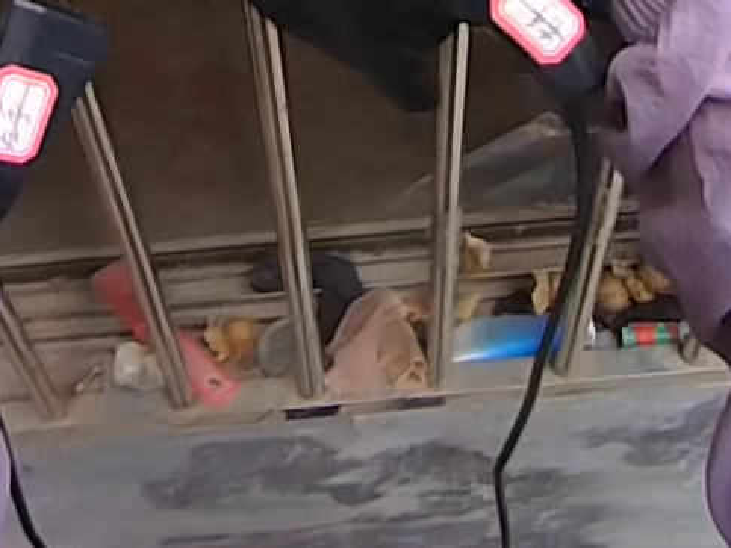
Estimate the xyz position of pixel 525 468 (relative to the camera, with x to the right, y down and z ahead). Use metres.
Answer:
(0.164, 0.198, 0.899)

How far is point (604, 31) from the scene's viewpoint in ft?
0.918

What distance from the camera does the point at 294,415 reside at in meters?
0.793

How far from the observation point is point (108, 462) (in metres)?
0.841

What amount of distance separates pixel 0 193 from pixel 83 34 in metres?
0.055

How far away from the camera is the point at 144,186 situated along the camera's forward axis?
0.790 meters

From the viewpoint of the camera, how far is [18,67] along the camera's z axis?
256 millimetres

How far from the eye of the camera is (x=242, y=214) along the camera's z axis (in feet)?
2.696

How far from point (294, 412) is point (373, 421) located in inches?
2.80

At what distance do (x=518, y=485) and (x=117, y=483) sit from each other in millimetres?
410

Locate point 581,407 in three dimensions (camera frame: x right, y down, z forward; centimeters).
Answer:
(19.9, 12.3, 81.2)

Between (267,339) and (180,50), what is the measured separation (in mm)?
270

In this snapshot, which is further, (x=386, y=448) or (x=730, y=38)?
(x=386, y=448)

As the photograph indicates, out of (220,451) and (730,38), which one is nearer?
(730,38)

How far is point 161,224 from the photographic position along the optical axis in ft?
2.656

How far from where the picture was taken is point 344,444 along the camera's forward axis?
2.680 ft

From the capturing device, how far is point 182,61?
748 mm

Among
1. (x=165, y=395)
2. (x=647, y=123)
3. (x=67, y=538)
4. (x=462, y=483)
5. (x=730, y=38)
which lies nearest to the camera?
(x=730, y=38)

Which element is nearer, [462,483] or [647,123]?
[647,123]

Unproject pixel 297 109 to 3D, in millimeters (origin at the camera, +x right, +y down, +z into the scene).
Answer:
(-59, -141, 758)

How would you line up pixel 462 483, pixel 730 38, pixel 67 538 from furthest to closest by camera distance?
pixel 67 538
pixel 462 483
pixel 730 38

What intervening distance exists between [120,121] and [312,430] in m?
0.322

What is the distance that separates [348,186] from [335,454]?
9.94 inches
